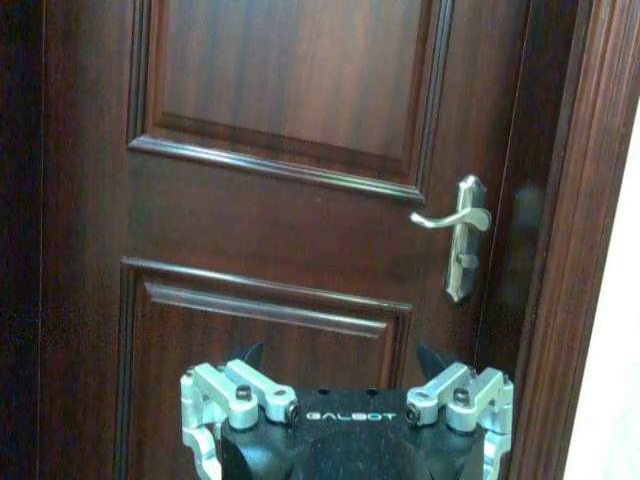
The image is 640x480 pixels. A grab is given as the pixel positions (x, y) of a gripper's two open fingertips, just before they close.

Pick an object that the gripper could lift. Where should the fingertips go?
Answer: [[443, 233], [445, 200]]

